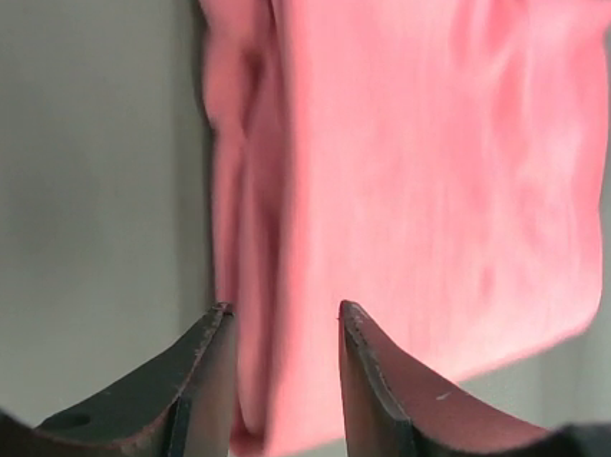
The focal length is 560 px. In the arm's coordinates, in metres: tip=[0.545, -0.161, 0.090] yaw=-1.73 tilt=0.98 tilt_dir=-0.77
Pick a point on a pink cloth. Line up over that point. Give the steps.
Pink cloth: at (408, 86)
Where the gripper would land: (161, 283)
Offset right in the picture: about 0.105 m
Offset up in the picture: about 0.077 m
Picture right, in the arm's axes = (cos(yaw), sin(yaw)) = (cos(-1.73), sin(-1.73)) = (-0.159, -0.987)
Picture up, in the arm's axes = (-sin(yaw), cos(yaw)) = (0.987, -0.159)
Move = offset right * picture right + offset up * picture up = 0.105 * (-0.159, -0.987) + 0.077 * (0.987, -0.159) = (0.059, -0.116) m
Goal = tip + move = (0.545, -0.161) + (0.059, -0.116) = (0.604, -0.277) m
Length of the move = sqrt(0.059^2 + (-0.116)^2) = 0.130 m
Lined up before moving (within 0.02 m)? 0.130 >= 0.02, so no
